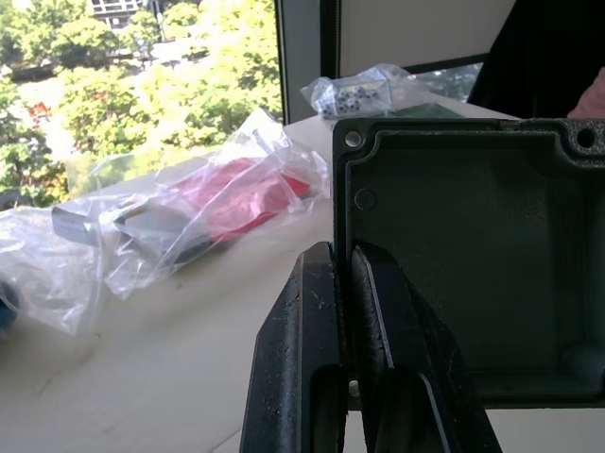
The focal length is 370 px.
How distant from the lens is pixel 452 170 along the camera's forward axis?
104mm

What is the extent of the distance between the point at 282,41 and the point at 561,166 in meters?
0.865

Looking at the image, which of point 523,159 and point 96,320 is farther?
point 96,320

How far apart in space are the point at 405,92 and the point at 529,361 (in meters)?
0.678

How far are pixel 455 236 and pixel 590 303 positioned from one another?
0.043 m

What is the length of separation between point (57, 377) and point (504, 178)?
1.000ft

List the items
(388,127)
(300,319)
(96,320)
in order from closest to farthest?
(300,319), (388,127), (96,320)

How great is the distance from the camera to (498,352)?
105 millimetres

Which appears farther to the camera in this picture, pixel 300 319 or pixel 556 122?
pixel 556 122

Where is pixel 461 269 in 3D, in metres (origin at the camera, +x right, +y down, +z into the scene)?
(0.045, 0.012, 0.106)

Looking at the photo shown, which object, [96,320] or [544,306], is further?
[96,320]

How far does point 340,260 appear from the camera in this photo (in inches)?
3.58

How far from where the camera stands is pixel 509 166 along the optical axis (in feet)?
0.344

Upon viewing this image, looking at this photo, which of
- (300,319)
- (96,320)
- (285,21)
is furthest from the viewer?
(285,21)

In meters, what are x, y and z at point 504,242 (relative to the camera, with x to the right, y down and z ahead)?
(0.058, 0.005, 0.106)

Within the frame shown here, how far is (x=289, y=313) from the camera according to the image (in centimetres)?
7.0

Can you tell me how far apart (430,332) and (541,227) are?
0.211 ft

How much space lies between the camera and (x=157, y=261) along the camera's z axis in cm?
33.3

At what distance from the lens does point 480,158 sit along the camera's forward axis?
0.105m

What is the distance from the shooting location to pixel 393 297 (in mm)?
68

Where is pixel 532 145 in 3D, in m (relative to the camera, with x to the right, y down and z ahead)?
(0.062, -0.022, 0.099)

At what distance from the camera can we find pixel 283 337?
0.065 m

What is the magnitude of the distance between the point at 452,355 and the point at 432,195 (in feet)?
0.173
